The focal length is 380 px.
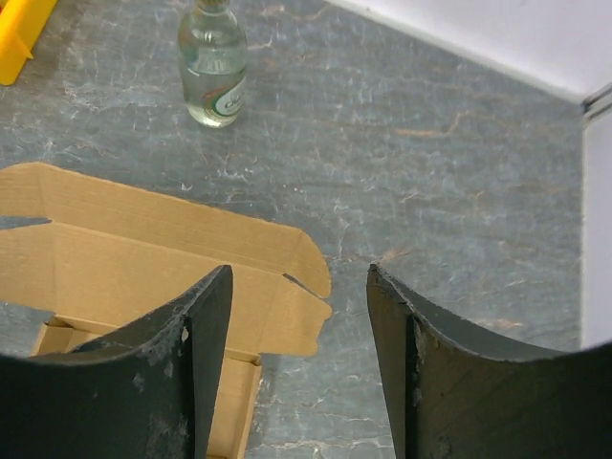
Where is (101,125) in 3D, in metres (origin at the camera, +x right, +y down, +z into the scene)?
(-0.222, -0.114, 0.406)

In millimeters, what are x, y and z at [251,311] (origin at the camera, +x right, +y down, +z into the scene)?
(-43, 66, 305)

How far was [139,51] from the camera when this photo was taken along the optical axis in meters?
0.440

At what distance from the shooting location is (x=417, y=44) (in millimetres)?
538

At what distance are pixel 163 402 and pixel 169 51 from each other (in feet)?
1.542

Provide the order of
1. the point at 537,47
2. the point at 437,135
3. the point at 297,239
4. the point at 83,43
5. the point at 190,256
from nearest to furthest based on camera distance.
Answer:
the point at 297,239 < the point at 190,256 < the point at 83,43 < the point at 437,135 < the point at 537,47

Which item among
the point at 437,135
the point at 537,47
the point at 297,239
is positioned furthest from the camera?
the point at 537,47

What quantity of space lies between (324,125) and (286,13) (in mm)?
173

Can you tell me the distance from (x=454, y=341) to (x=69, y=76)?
48.8 cm

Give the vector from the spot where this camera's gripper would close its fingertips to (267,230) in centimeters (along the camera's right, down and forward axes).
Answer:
(-2.3, -1.8, 10.8)

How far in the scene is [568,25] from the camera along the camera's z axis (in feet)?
1.655

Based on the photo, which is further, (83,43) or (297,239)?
(83,43)

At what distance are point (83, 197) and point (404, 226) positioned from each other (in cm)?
33.8

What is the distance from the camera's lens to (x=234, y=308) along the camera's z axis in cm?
30.3

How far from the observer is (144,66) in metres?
0.436

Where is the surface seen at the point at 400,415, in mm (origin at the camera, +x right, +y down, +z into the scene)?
(27, 51, 103)

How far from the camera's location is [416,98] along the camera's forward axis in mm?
511

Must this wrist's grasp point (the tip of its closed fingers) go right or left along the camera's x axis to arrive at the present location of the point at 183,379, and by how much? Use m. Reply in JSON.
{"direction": "left", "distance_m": 0.026}

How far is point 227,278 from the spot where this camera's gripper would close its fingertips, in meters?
0.029

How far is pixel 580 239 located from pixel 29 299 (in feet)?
2.085

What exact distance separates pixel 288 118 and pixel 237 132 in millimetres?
66

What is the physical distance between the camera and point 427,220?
46.3 cm

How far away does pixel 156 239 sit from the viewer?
0.892ft

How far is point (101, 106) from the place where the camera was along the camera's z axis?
1.353 ft

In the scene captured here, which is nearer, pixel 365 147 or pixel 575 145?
pixel 365 147

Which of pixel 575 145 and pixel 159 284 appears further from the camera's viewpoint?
pixel 575 145

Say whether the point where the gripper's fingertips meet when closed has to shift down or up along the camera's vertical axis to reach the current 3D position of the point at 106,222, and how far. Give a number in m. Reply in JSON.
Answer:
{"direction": "up", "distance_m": 0.024}
